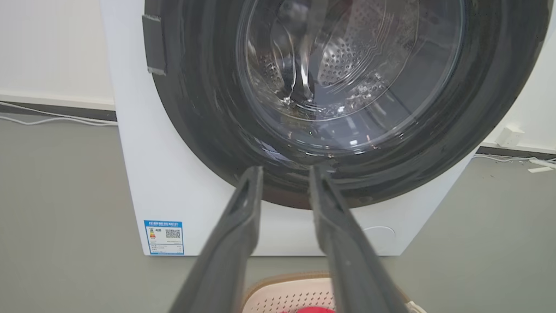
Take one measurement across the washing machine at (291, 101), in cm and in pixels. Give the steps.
Real size: about 53.3 cm
Endpoints: (115, 101), (513, 101)
Apparent size = 513 - 115 = 398 px
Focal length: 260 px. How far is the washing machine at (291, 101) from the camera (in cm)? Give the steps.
Distance = focal length * real size / apparent size = 260 * 53.3 / 398 = 34.8 cm
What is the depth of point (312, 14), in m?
0.341
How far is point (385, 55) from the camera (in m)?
0.390
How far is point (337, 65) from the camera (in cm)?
39.2
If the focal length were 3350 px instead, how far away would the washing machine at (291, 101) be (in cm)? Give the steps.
Distance = focal length * real size / apparent size = 3350 * 53.3 / 398 = 448.6 cm
